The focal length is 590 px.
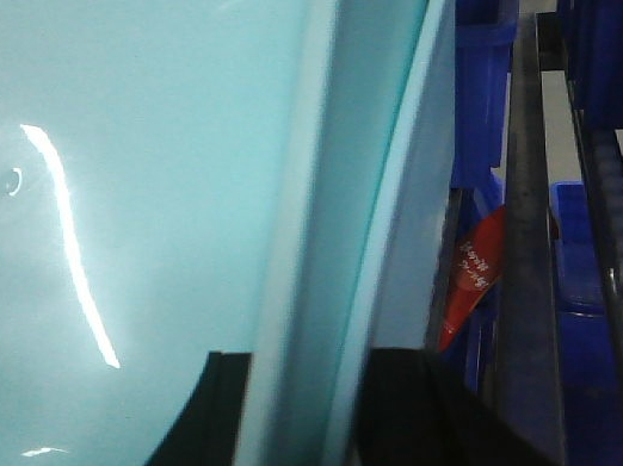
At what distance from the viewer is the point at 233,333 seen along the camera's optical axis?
182 millimetres

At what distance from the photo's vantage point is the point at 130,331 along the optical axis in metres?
0.194

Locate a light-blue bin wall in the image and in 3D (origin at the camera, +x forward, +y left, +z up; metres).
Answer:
(115, 142), at (0.206, 0.068, 0.032)

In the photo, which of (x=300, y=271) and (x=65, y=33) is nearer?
(x=300, y=271)

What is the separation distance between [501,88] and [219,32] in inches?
16.09

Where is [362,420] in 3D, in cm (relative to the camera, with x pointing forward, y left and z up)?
(9.5, -0.8, -3.0)

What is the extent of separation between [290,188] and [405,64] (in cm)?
5.7

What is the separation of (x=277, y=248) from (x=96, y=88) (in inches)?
5.97

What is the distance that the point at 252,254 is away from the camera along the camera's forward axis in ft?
0.592

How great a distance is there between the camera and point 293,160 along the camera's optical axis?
92 millimetres

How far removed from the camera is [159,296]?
18.9cm

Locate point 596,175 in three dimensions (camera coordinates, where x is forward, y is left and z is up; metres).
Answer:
(0.575, -0.278, 0.056)

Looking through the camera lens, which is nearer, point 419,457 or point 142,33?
point 419,457

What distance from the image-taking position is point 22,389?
214 mm

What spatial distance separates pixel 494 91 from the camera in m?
0.535

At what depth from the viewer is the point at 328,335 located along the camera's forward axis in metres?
0.098

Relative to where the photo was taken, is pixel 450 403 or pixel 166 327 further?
pixel 166 327
